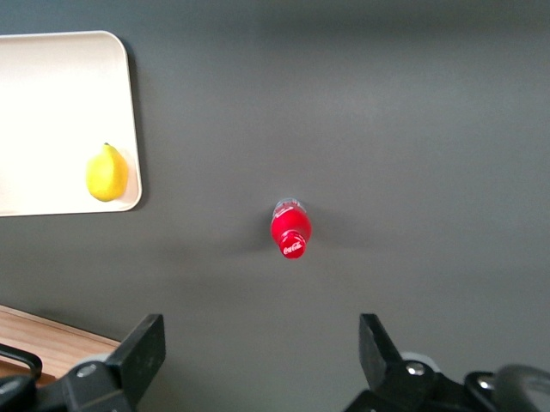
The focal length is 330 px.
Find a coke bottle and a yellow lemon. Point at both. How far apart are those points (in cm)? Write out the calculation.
Coke bottle: at (290, 227), depth ≈ 37.0 cm
Yellow lemon: at (106, 172), depth ≈ 47.3 cm
Difference across the image ≈ 27.0 cm
Depth difference = 47.3 - 37.0 = 10.3 cm
Straight-line distance = sqrt(difference across the image^2 + depth difference^2) = sqrt(27.0^2 + 10.3^2) = 28.9 cm
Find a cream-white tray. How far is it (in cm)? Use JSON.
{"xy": [51, 120], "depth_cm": 50.2}
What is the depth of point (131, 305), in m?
0.553
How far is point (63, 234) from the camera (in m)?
0.534
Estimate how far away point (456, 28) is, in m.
0.475
